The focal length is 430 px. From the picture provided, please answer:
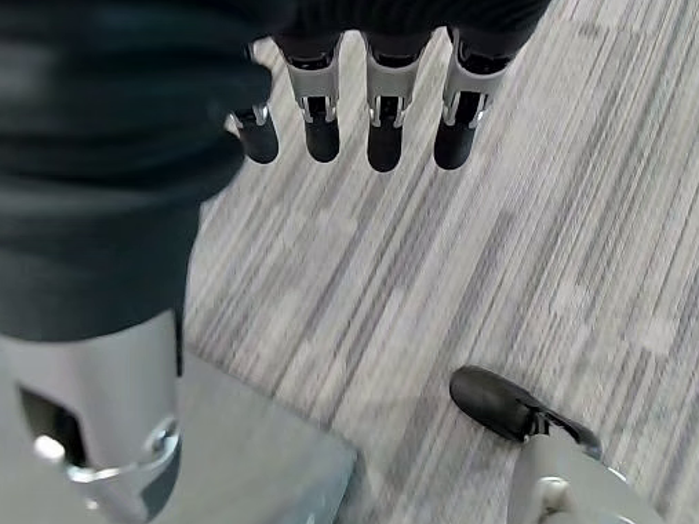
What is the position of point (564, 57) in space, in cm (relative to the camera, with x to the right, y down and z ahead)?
(32.4, -30.9, 65.8)

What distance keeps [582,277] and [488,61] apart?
1.769 ft

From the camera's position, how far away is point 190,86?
51 millimetres

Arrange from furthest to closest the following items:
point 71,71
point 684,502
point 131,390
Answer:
point 684,502 > point 131,390 > point 71,71

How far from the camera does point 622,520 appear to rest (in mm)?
226

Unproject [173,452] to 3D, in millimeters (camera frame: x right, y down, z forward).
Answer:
(-32, 35, 80)

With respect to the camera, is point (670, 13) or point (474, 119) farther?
point (670, 13)

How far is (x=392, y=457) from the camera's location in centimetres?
58.2

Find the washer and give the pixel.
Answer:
[247,491]

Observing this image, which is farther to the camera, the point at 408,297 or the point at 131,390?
the point at 408,297

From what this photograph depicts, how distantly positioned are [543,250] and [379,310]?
24.2cm

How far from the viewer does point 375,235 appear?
66.2 centimetres

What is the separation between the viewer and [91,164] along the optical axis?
0.046 m

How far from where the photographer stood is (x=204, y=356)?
2.239 feet

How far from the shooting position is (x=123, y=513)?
3.02 inches

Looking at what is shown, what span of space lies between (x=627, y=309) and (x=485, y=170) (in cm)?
26.4

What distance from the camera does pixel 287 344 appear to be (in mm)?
655

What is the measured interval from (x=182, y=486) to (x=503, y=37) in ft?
1.112

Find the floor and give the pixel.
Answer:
[650, 213]
